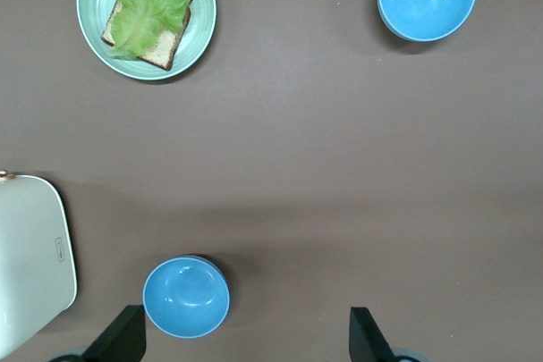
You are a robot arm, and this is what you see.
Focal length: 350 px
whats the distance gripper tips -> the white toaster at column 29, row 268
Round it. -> That's about 44 cm.
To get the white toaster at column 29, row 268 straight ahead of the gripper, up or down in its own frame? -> Go down.
